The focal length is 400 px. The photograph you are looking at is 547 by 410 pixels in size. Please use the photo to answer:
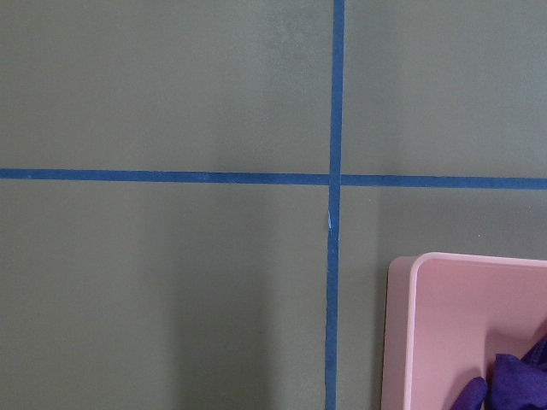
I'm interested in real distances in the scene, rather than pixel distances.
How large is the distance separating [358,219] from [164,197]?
0.588 feet

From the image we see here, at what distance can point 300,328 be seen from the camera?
1.158ft

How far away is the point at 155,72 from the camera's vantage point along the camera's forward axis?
0.374 metres

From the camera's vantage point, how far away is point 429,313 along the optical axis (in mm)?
344

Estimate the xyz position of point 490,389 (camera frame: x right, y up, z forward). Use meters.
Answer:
(0.182, -0.157, 0.333)

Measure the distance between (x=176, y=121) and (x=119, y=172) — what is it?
0.072 metres

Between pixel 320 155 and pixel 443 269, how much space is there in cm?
14.7

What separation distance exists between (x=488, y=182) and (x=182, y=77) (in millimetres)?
295

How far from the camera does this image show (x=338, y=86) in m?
0.364

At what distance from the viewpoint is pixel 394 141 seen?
0.358 m

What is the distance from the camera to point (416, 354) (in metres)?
0.342

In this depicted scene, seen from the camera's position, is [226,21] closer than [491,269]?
No

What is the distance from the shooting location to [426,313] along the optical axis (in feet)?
1.129

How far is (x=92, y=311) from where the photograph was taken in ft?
1.196

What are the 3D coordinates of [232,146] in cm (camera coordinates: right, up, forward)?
(-3.9, 5.3, 36.6)

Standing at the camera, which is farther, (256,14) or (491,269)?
(256,14)

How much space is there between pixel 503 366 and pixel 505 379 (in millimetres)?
10

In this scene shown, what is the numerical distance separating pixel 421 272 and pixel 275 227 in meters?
0.134

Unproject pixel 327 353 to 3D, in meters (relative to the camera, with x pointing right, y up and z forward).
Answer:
(0.047, -0.133, 0.350)

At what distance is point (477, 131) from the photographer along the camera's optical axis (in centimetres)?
35.4
